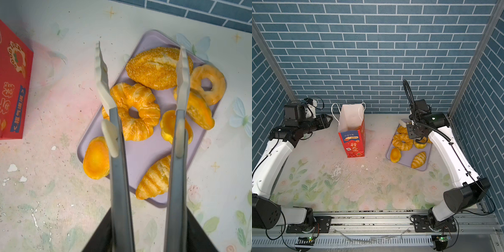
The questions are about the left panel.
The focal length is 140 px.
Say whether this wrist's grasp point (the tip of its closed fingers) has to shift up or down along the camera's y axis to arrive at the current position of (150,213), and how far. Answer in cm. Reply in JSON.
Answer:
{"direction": "down", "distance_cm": 15.4}

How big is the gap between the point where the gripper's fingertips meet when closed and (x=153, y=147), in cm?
27.9

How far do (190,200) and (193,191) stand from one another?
2.3 centimetres

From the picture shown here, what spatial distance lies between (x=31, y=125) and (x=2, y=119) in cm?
6.8

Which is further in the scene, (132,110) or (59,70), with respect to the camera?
(59,70)

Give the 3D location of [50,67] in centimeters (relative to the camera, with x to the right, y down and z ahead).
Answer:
(-18.9, -13.8, 40.3)

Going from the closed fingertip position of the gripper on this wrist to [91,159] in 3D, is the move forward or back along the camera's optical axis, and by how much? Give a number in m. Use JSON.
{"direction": "forward", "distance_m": 0.229}

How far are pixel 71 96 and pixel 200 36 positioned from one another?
40.0cm

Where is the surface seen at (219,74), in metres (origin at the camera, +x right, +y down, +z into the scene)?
(0.249, -0.128, 0.348)

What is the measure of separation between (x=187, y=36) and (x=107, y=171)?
411 mm

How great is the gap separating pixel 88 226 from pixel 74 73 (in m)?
0.359

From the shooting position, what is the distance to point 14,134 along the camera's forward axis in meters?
0.357

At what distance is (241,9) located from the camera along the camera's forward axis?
36.1cm

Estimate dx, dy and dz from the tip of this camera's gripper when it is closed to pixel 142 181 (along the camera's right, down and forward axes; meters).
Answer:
(0.027, 0.069, 0.236)

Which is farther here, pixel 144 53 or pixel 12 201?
pixel 12 201

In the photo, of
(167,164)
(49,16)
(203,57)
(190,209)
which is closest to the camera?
(167,164)

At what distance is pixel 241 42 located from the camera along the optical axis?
0.392m

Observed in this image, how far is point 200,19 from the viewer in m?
0.420

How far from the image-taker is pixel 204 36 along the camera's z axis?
399mm

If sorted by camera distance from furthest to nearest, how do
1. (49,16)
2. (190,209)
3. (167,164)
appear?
(49,16) > (190,209) > (167,164)

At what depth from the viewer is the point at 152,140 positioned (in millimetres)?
366

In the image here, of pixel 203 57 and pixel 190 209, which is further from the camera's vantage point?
pixel 203 57

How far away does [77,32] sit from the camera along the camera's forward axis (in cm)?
41.3

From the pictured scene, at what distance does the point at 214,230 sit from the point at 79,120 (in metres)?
0.442

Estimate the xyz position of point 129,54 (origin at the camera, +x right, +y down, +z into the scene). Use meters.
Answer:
(0.013, -0.181, 0.401)

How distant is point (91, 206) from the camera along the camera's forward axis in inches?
14.03

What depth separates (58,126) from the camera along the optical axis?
38.4 cm
